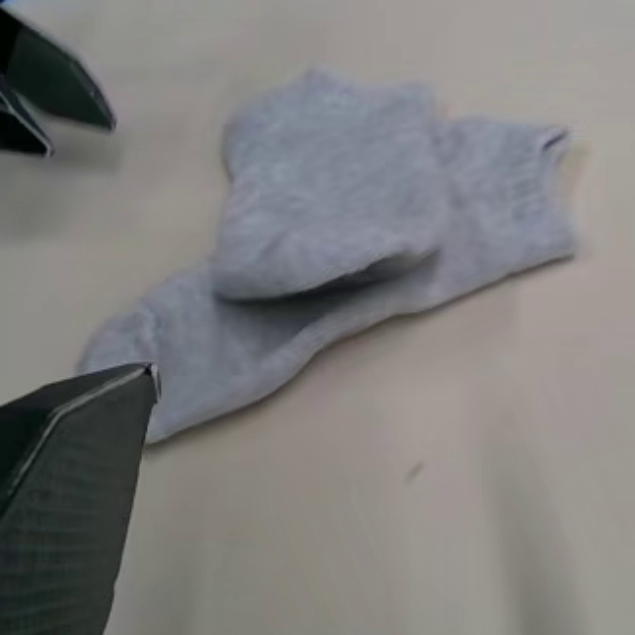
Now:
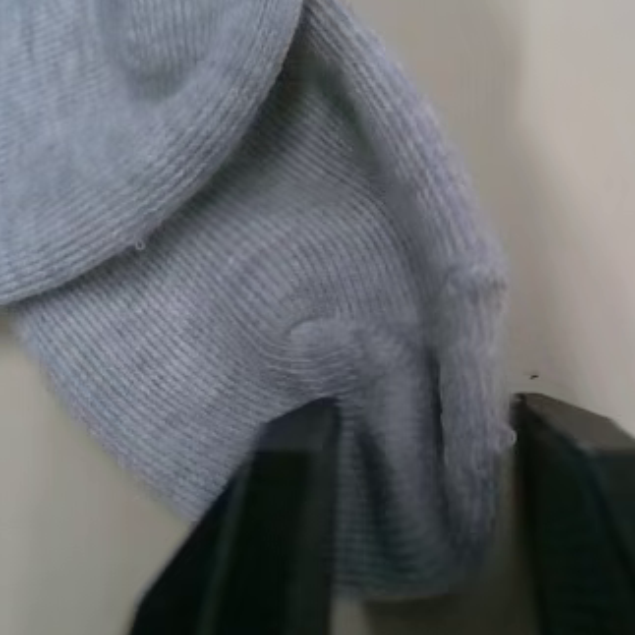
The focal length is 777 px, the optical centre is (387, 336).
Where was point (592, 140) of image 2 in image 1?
[602, 264]
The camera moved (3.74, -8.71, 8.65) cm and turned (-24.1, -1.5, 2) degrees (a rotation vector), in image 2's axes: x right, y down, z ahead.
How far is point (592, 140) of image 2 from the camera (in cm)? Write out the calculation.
Match in image 1: (602, 264)
Lens distortion: small
Corrected for the turn = (602, 264) rotated by (24.1, 1.5, -2) degrees = (648, -114)
Parallax in y = -114 - 140 = -254 px
Pixels from centre = -114 - 336 = -450 px
Depth = (focal length * move down - pixels from centre * move ahead) / parallax = (777 * (-8.71) - (-450) * 8.65) / (-254) = (-6767.67 - (-3892.5)) / (-254) = -2875.17 / (-254) = 11.3 cm
